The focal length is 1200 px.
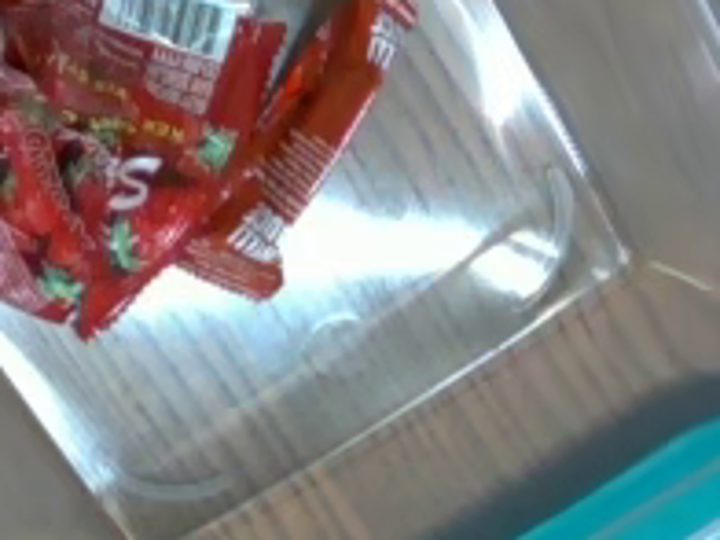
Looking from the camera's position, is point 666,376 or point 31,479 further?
point 666,376

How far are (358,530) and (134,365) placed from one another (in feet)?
0.266

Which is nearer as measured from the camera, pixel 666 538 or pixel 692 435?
pixel 666 538

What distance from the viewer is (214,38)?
288 mm

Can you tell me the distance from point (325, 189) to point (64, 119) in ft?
0.248

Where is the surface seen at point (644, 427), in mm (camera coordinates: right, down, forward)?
(76, 44, 358)

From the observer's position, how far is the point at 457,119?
1.066 feet

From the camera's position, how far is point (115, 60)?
0.285 m

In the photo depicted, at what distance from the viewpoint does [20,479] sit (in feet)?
1.045

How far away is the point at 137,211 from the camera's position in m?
0.280

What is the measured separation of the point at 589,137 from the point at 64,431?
0.522ft

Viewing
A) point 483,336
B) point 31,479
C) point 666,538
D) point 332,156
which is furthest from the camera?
point 483,336

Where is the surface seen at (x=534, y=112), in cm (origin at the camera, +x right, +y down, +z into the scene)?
(4.3, -4.1, 33.0)

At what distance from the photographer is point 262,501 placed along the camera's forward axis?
33.7 cm

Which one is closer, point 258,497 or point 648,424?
point 258,497

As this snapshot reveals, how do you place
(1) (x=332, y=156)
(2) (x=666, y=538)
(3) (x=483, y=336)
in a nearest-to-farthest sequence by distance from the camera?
(2) (x=666, y=538), (1) (x=332, y=156), (3) (x=483, y=336)

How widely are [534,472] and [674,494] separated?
0.036 m

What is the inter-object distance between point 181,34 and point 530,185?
10.4 cm

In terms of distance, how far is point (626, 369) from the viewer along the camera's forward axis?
353mm

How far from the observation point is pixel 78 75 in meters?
0.277

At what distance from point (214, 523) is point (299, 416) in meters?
0.039

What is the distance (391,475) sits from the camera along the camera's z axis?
0.344 m

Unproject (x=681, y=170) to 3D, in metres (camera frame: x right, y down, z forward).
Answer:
(0.081, -0.026, 0.342)
